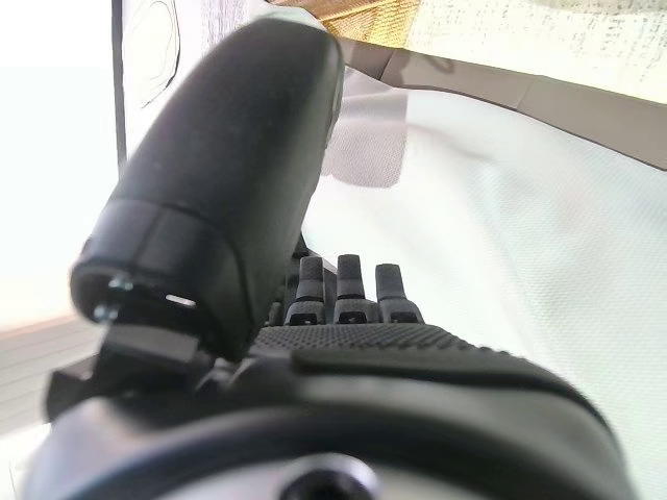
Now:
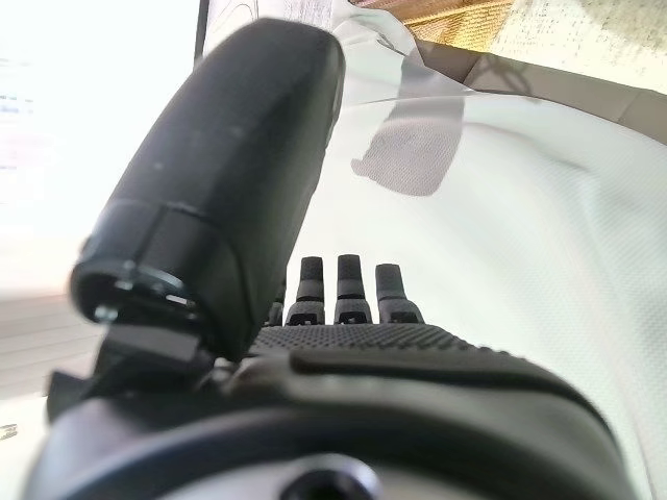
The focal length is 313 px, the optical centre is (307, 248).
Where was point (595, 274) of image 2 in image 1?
[501, 257]
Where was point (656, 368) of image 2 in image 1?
[557, 335]
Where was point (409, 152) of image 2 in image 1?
[335, 154]
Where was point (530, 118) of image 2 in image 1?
[441, 113]
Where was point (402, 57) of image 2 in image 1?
hidden
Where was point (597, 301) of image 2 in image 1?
[504, 281]
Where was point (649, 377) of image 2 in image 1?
[552, 344]
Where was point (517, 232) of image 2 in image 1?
[434, 224]
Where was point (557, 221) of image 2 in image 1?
[466, 211]
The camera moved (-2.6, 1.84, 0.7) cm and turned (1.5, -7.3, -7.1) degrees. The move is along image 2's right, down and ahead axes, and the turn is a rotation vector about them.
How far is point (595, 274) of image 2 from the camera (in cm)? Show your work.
Same point in image 1: (501, 257)
Lens distortion: small
Without the rotation = (501, 257) rotated by (-1.5, 7.3, 7.1) degrees = (558, 295)
Disparity in x = 558 − 595 = -37 px
Pixels from centre = 558 − 307 = 251 px
Depth = (focal length × move right − pixels from centre × move ahead) ÷ disparity = (313 × (-2.6) − 251 × 0.7) ÷ (-37) = (-813.8 − 175.7) ÷ (-37) = -989.5 ÷ (-37) = 26.7 cm
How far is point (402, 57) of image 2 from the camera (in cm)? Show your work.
Same point in image 1: hidden, so can't triangulate
Estimated depth ≈ 51.7 cm
